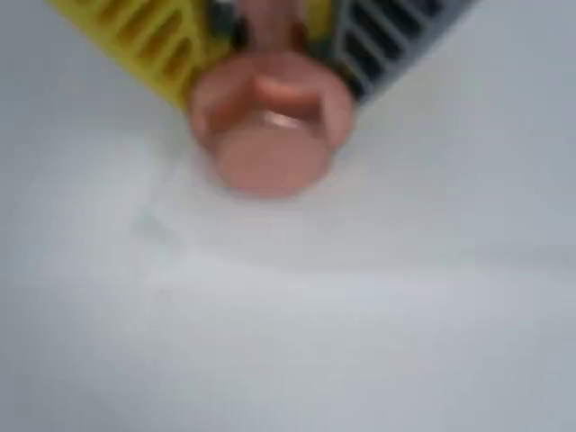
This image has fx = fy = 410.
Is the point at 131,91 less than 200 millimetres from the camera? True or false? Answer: True
